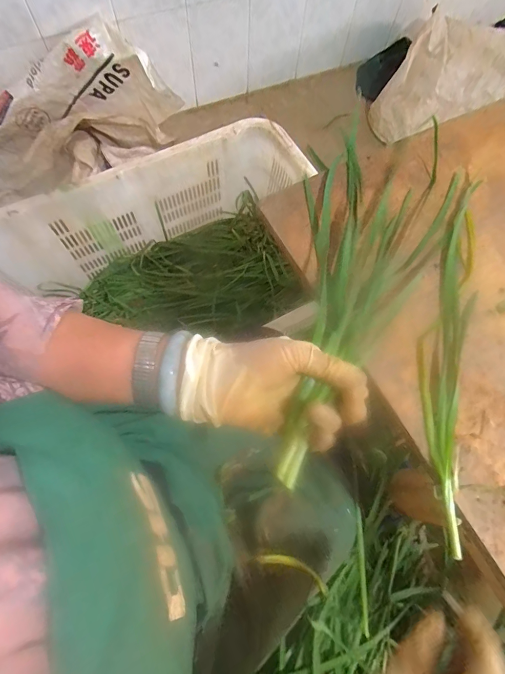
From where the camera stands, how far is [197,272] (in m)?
0.89

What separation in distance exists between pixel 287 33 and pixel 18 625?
1522mm

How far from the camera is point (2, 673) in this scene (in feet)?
0.49

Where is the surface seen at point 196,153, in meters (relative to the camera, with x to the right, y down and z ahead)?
(-0.122, -0.402, 0.772)

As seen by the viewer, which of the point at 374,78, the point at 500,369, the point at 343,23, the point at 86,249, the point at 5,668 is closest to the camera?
the point at 5,668

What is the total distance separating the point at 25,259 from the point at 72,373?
0.65 meters

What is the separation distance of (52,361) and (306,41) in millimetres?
1444

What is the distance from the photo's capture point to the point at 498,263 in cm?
37.4

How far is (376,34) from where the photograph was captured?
1.35 metres

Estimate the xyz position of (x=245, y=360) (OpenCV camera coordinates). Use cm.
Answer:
(-0.6, 1.7, 26.3)

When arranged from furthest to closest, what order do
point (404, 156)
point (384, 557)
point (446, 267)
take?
point (384, 557), point (404, 156), point (446, 267)

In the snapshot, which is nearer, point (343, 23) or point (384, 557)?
point (384, 557)

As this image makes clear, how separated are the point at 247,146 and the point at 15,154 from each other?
2.738 ft

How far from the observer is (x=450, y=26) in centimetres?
124.5

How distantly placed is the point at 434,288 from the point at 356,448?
20.8 centimetres

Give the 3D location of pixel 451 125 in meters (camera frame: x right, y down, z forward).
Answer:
(0.250, -0.265, 0.442)

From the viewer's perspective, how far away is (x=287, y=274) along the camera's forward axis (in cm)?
86.2

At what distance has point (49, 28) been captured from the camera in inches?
37.75

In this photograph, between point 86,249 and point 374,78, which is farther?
point 374,78

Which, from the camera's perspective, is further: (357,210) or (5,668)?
(357,210)

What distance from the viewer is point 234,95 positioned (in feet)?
4.22

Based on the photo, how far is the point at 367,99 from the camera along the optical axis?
147.0 centimetres

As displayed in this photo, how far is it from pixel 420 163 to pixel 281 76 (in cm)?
112.8
